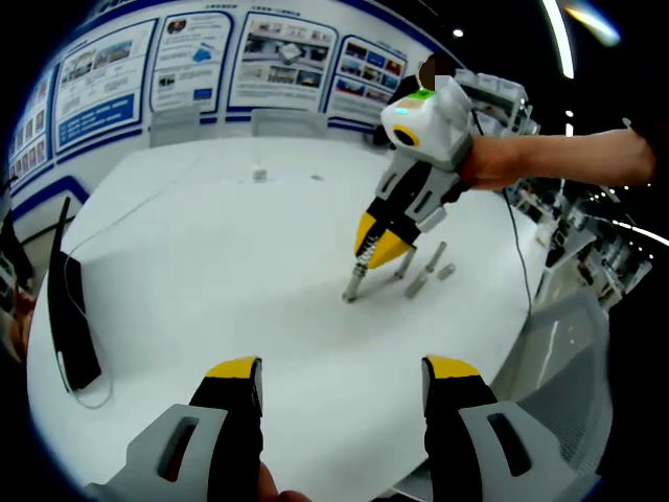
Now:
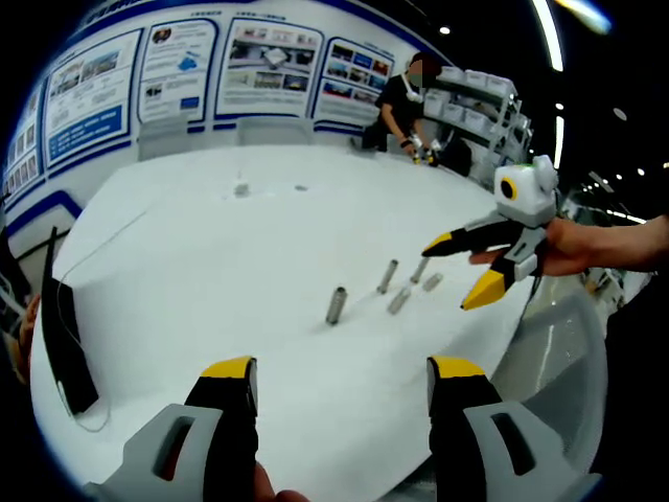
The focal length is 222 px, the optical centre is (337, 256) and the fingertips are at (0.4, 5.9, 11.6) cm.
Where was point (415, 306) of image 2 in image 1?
[430, 294]
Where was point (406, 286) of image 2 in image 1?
[422, 273]
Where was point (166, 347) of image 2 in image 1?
[172, 324]
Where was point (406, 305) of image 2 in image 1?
[421, 292]
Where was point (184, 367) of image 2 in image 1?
[191, 345]
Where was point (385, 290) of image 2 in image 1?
[402, 275]
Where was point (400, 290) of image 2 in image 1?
[417, 277]
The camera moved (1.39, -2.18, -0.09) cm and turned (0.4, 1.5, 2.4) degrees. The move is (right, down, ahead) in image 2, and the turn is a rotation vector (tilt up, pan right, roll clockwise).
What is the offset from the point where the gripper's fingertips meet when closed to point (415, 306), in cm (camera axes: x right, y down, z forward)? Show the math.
In image 1: (430, 294)
Lens distortion: small
Without the rotation = (430, 294) rotated by (-0.4, -1.5, -2.4) degrees = (425, 291)
Parallax in y = 291 - 306 = -15 px
Pixels from centre = 291 - 256 = 35 px
Depth = (focal length × move down - pixels from centre × move ahead) / parallax = (222 × (-2.18) - 35 × (-0.09)) / (-15) = (-483.96 - (-3.15)) / (-15) = -480.81 / (-15) = 32.1 cm
Right of the camera ≈ 11.9 cm
Down from the camera ≈ 7.8 cm
Offset = (right, down, depth) - fingertips = (11.9, 7.8, 32.1) - (0.4, 5.9, 11.6) = (11.5, 1.9, 20.5) cm
Between the fingers? no
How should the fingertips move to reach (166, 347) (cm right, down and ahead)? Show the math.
In image 1: (172, 324)
Lens distortion: too large to triangulate
Depth by eye ≈ 18.3 cm
Right of the camera ≈ -19.8 cm
Down from the camera ≈ 10.6 cm
Offset = (right, down, depth) - fingertips = (-19.8, 10.6, 18.3) - (0.4, 5.9, 11.6) = (-20.2, 4.7, 6.7) cm
Between the fingers? no
